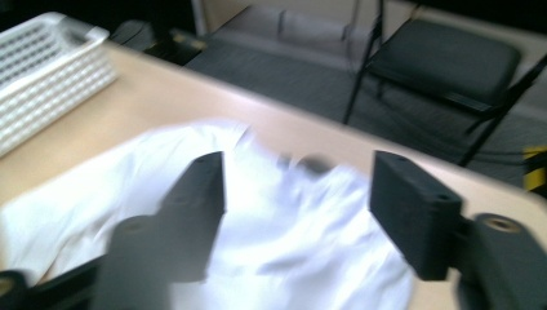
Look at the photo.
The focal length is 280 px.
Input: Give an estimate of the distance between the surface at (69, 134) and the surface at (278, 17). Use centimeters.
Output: I get 187.9 cm.
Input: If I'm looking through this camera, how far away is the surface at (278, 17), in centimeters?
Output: Approximately 199.1 cm.
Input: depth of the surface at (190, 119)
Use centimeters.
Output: Roughly 41.3 cm.
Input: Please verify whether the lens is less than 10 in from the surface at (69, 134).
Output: No.
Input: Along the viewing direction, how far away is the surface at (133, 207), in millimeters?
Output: I'd estimate 325 mm.
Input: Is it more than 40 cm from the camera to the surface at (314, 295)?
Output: No.
